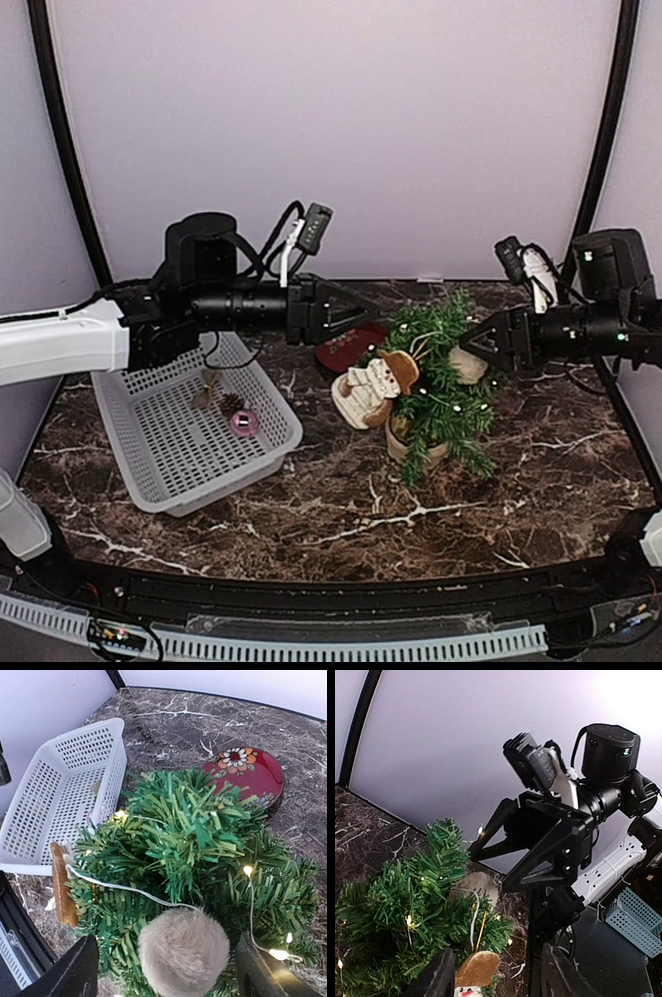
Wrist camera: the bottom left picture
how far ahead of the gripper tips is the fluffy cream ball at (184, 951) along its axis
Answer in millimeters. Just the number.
7
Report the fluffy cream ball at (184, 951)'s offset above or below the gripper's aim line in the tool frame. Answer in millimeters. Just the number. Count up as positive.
-11
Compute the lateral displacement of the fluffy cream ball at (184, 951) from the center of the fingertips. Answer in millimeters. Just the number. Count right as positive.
+8
